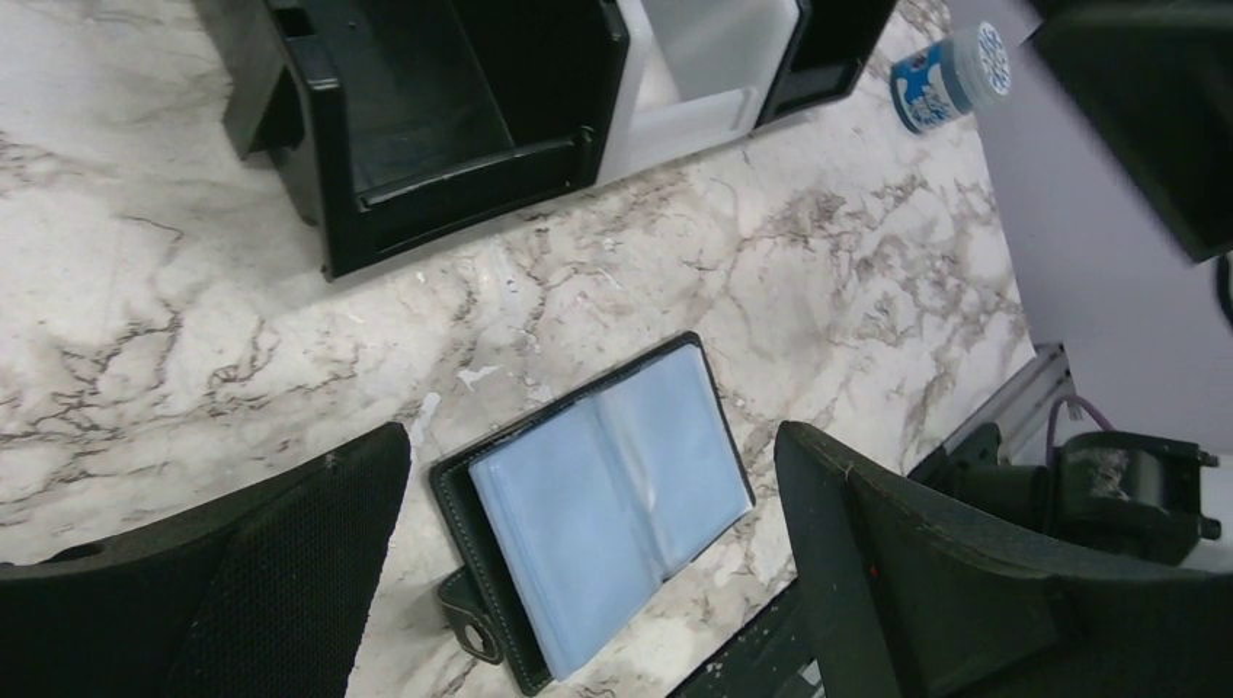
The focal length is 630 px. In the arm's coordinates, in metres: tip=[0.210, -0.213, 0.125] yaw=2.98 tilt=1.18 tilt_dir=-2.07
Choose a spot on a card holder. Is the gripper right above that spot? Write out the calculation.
Card holder: pixel (627, 439)
Going straight down, the gripper lands at: (409, 451)
Error right in the picture ≈ 0.099 m
Error up in the picture ≈ 0.007 m
Picture right, in the arm's axes = (cos(yaw), sin(yaw)) = (cos(2.98), sin(2.98)) = (-0.987, 0.161)
Picture up, in the arm's axes = (-sin(yaw), cos(yaw)) = (-0.161, -0.987)
Move = error right × picture right + error up × picture up = 0.099 × (-0.987, 0.161) + 0.007 × (-0.161, -0.987) = (-0.099, 0.009) m
Target = tip + move = (0.210, -0.213) + (-0.099, 0.009) = (0.111, -0.204) m
Length of the move = √((-0.099)² + 0.009²) = 0.099 m
Lined up (within 0.02 m)? 0.099 ≥ 0.02, so no
